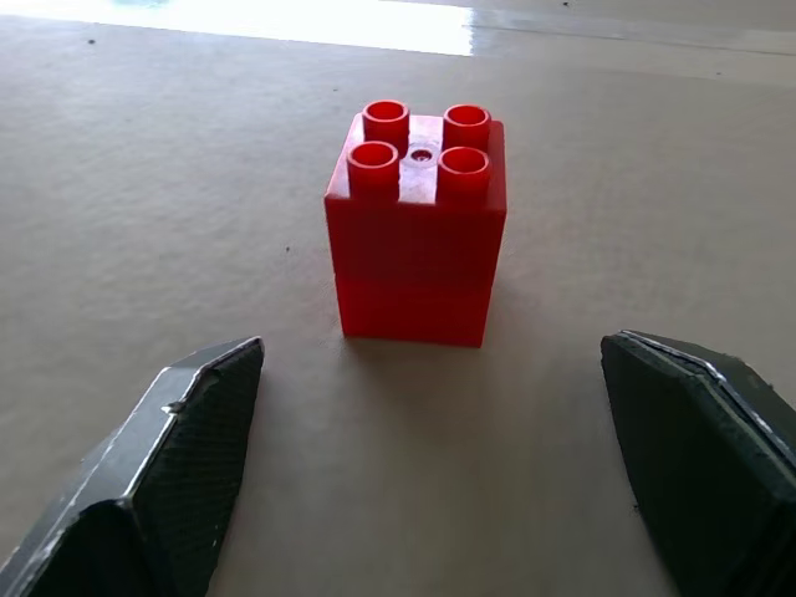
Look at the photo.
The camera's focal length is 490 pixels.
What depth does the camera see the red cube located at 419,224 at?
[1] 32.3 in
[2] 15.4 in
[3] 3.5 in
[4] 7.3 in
3
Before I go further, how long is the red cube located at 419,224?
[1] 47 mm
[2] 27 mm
1
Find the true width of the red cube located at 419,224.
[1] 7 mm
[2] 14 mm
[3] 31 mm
3
